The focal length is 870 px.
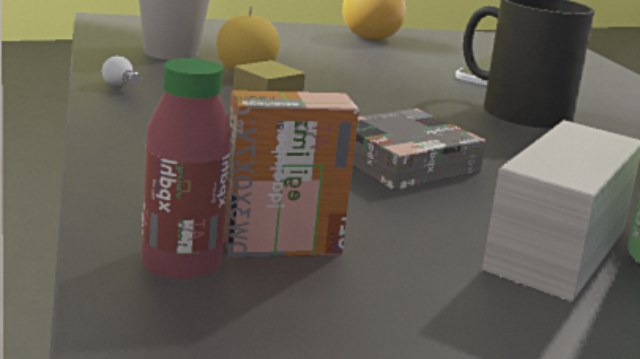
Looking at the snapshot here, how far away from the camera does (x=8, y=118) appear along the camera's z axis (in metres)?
2.542

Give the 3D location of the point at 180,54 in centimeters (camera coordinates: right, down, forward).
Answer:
(-14.0, -12.6, 86.9)

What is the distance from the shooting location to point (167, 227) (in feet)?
1.519

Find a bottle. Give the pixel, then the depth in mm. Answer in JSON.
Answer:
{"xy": [186, 172], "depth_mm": 451}

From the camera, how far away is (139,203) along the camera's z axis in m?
0.554

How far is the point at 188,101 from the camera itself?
17.48 inches

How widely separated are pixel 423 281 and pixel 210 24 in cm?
61.8

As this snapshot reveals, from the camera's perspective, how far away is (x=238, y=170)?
0.479 meters

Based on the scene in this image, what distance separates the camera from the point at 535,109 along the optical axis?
0.775 metres

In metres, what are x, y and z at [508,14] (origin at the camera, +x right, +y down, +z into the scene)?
(0.170, -0.149, 0.766)

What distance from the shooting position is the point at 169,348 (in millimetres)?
414

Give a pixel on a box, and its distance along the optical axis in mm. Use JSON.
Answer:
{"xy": [413, 148], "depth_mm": 619}

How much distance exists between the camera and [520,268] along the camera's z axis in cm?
49.9

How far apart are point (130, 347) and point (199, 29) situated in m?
0.513

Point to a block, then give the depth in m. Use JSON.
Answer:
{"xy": [561, 208], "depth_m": 0.475}
